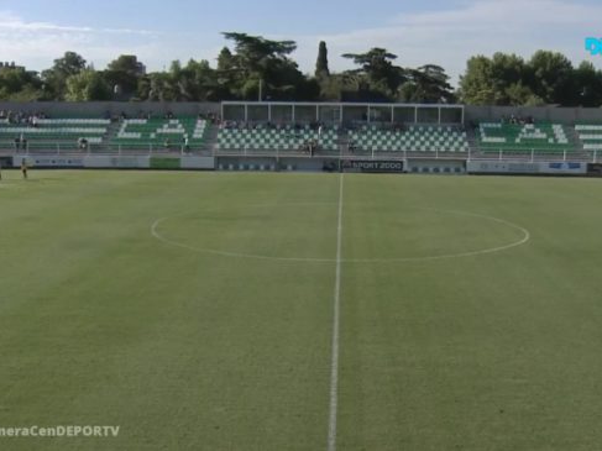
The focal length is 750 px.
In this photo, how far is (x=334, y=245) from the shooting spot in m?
20.7

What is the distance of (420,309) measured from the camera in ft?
45.7

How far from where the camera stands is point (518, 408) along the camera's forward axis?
928 cm

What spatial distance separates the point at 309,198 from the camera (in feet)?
110

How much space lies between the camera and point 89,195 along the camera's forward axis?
1326 inches

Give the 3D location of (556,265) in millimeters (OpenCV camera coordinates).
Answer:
(6253, 967, 18149)

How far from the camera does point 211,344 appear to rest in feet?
39.2

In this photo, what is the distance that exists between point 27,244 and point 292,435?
47.3ft

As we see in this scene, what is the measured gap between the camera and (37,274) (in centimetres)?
1692

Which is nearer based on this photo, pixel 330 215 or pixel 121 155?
pixel 330 215

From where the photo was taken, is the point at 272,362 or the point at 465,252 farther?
the point at 465,252

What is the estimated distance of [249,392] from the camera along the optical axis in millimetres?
9886

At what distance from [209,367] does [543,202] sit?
990 inches

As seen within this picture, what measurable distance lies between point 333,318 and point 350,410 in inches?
164

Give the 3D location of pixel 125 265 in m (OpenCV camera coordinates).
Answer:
(-4.15, 0.94, 18.04)

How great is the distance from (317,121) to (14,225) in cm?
4181

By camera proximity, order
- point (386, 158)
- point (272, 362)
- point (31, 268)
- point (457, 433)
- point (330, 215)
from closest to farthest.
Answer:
1. point (457, 433)
2. point (272, 362)
3. point (31, 268)
4. point (330, 215)
5. point (386, 158)

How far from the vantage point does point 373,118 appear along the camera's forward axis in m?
64.0

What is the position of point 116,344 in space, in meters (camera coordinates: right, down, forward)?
(-2.89, 1.86, 11.97)

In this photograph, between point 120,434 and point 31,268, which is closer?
point 120,434

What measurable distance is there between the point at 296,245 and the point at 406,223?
5885 mm

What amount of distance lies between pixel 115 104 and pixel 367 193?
1450 inches

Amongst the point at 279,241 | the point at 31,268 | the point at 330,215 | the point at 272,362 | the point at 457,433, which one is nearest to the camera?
the point at 457,433
